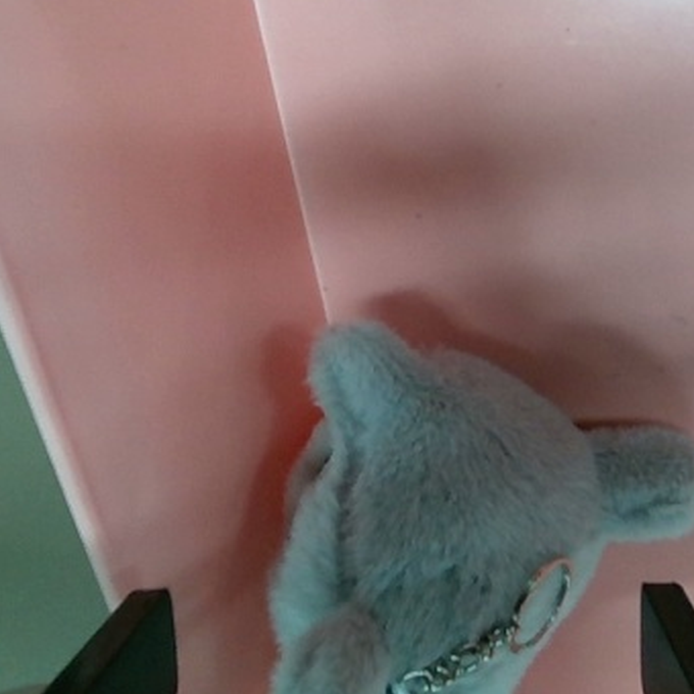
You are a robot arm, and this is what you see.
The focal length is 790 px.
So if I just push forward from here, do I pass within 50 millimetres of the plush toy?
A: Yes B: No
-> A: Yes
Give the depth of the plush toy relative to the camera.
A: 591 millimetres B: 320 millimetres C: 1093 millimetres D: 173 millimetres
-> D: 173 millimetres
